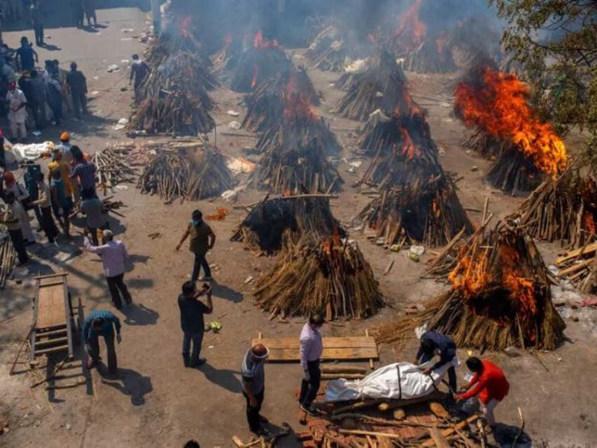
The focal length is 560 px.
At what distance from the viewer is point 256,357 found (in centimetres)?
733

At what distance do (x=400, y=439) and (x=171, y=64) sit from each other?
17.2m

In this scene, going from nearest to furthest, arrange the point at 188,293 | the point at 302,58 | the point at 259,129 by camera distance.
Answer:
the point at 188,293, the point at 259,129, the point at 302,58

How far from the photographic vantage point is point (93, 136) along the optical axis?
17881 millimetres

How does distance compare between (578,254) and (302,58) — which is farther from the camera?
(302,58)

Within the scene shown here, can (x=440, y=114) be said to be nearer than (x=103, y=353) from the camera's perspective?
No

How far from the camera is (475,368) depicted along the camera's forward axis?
7.78 metres

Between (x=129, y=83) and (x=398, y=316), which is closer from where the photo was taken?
(x=398, y=316)

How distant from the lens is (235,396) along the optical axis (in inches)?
342

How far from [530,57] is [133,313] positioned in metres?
9.16

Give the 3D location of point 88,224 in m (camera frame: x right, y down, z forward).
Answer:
(-4.30, 0.02, 11.51)

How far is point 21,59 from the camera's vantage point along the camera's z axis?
20722mm

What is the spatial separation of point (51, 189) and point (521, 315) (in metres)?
9.85

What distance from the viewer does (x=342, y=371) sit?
29.9 feet

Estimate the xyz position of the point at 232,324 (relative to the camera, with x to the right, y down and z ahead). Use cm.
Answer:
(-121, 183, 1027)

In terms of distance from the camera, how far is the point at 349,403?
27.3 feet

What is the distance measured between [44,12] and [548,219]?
28.4 m

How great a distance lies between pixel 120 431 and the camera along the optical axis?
8.00 meters

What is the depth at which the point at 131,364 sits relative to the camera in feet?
30.1

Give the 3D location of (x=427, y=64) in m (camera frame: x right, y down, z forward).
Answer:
(5.85, -7.21, 25.34)

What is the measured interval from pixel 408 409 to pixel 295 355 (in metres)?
2.07

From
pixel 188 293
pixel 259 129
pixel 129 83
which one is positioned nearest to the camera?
pixel 188 293

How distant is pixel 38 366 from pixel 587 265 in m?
10.5
